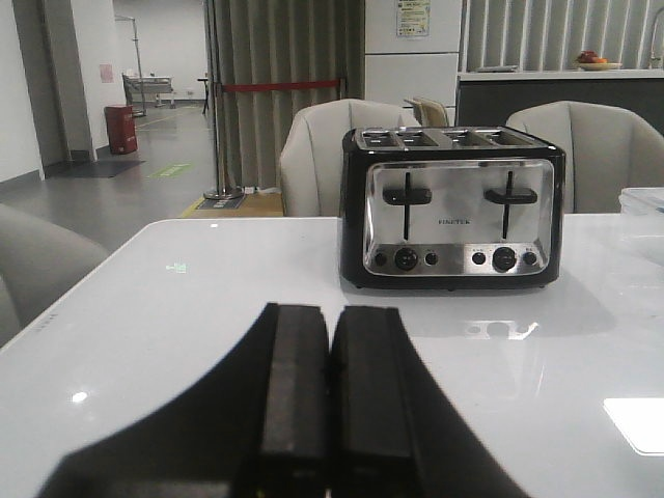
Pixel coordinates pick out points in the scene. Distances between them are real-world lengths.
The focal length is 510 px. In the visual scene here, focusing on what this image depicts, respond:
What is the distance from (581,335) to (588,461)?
0.619 feet

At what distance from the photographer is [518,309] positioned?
58.2 cm

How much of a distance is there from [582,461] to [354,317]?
1.100ft

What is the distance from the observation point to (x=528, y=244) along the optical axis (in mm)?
601

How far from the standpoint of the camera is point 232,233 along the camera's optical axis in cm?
85.1

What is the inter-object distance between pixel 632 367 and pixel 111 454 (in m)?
0.51

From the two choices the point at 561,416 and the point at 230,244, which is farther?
the point at 230,244

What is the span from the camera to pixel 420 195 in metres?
0.57

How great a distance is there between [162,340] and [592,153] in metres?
1.25

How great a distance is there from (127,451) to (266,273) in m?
0.63

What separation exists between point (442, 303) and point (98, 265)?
0.50 m

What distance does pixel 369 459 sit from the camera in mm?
71

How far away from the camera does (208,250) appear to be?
0.78 metres

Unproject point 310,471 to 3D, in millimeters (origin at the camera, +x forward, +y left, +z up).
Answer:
(73, 3, -35)

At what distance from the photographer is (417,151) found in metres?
0.58

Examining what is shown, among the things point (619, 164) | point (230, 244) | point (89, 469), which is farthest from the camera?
point (619, 164)

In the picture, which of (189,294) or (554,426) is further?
(189,294)

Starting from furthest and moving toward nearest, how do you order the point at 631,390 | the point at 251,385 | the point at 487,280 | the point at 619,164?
the point at 619,164 → the point at 487,280 → the point at 631,390 → the point at 251,385

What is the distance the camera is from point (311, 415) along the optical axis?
82mm

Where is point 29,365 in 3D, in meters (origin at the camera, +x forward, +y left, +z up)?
(0.486, 0.287, -0.132)

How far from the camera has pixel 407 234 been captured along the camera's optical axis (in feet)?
1.97

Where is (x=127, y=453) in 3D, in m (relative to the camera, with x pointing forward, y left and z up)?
(0.065, 0.026, -0.029)

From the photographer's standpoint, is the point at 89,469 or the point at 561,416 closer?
the point at 89,469
